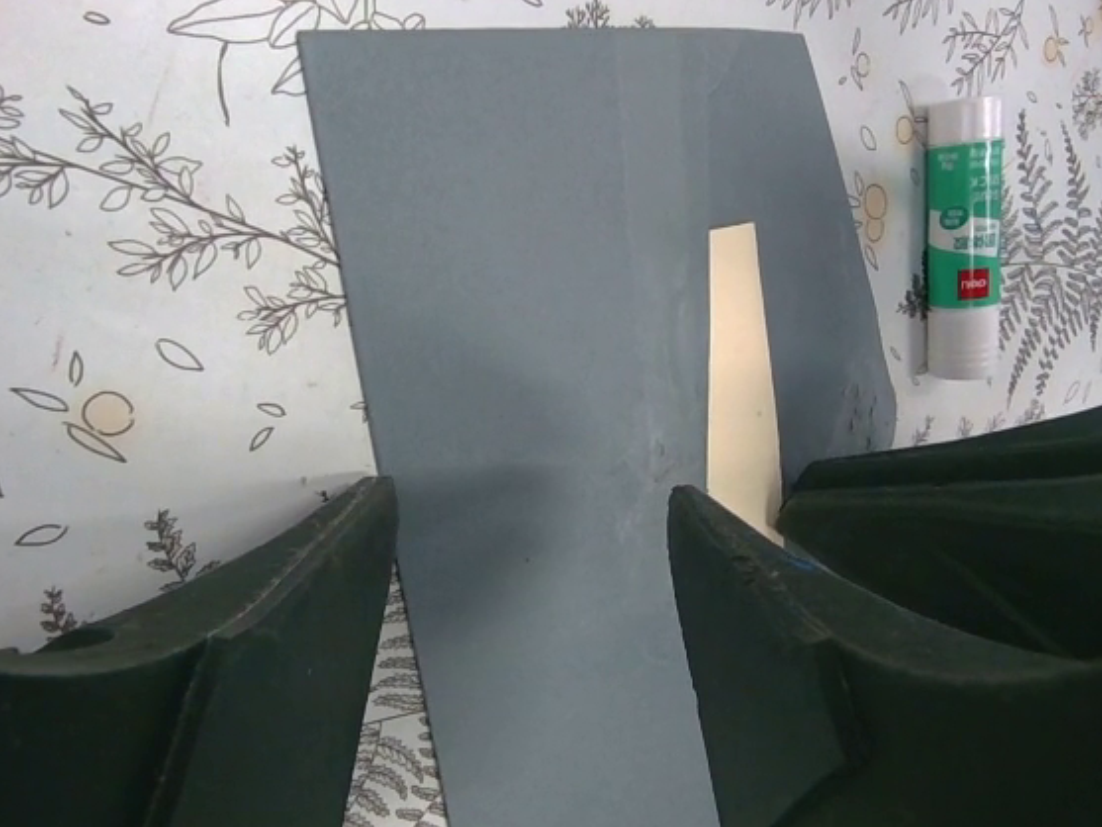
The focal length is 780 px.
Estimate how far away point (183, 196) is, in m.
0.125
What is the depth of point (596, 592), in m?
0.186
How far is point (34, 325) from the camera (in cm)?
11.7
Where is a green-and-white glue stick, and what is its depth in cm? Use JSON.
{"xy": [966, 127], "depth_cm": 21.8}
